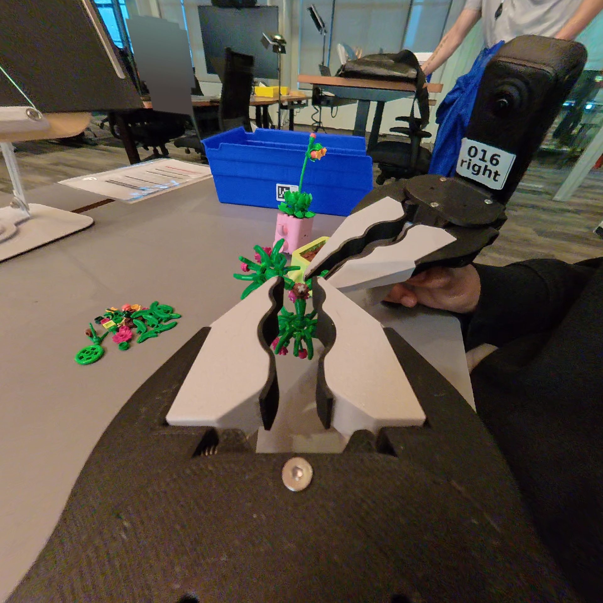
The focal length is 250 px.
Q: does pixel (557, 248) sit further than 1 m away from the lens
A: Yes
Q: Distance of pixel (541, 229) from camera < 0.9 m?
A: No
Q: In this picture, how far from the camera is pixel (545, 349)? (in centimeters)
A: About 19.3 cm
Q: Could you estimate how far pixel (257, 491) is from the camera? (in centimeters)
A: About 4.8 cm
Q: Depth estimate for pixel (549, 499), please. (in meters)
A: About 0.144 m
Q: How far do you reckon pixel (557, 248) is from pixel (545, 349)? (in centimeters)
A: About 255.8 cm
